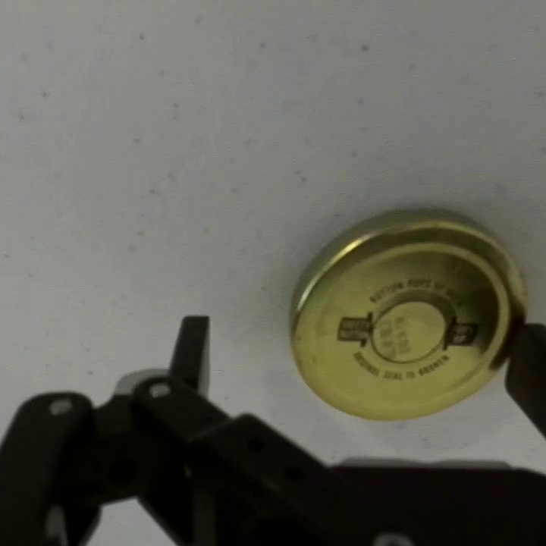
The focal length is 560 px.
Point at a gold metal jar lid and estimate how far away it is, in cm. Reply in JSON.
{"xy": [410, 300], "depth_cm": 15.6}
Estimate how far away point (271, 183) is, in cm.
15.2
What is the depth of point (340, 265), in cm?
15.2
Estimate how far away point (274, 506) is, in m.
0.079
